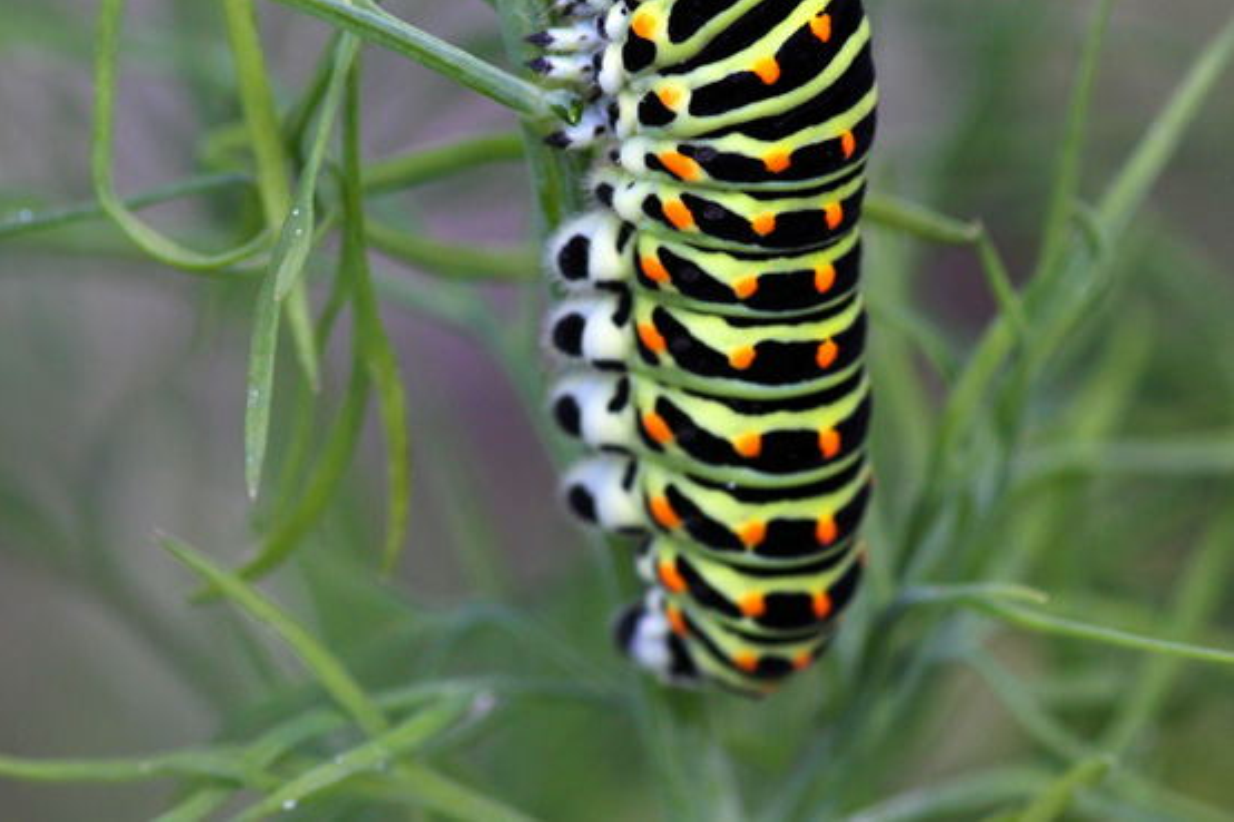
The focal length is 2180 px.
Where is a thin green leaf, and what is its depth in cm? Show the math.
Position in the image: (375, 330)
Opposite edges: (353, 72), (393, 562)
Span in the image = sqrt((393 - 353)^2 + (562 - 72)^2) = 492 px
Actual span ≈ 2.1 cm
Depth = focal length * actual span / span in the image = 2180 * 2.1 / 492 = 9.3 cm
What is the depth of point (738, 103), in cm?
9.4
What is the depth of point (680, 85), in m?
0.09
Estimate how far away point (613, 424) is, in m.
0.10
